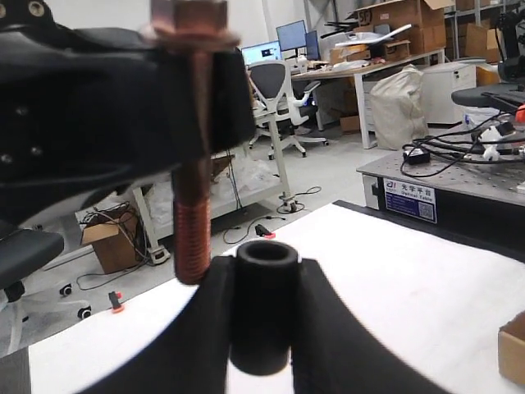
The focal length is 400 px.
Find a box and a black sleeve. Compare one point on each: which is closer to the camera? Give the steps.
Box: at (513, 349), depth: about 37.0 cm
Black sleeve: at (264, 303), depth: about 10.6 cm
Compare the depths: 10.6 < 37.0
Closer: black sleeve
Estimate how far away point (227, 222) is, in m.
3.007
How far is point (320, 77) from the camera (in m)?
4.474
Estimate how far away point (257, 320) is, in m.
0.107
